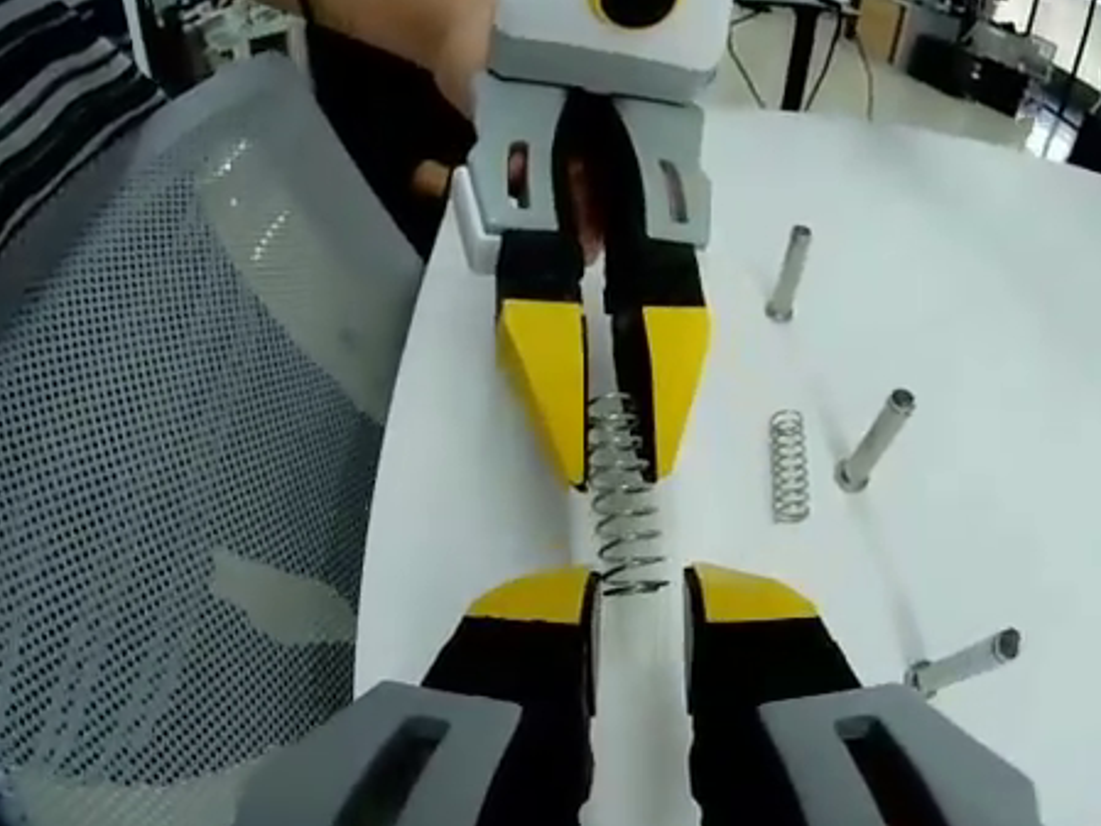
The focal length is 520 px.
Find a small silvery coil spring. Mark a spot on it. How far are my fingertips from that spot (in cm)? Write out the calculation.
Where the fingertips would meet: pixel (638, 583), depth ≈ 12.5 cm
Small silvery coil spring: pixel (616, 469), depth ≈ 13.1 cm
Ahead = object depth − fingertip depth = 13.1 − 12.5 = 0.6 cm
Right of the fingertips ≈ -0.6 cm
Down from the fingertips ≈ -3.0 cm
Total distance = √(ahead² + right² + down²) = √(0.6² + (-0.6)² + (-3.0)²) = 3.1 cm
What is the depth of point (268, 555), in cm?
17.0
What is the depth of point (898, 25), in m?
3.396
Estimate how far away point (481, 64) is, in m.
0.174
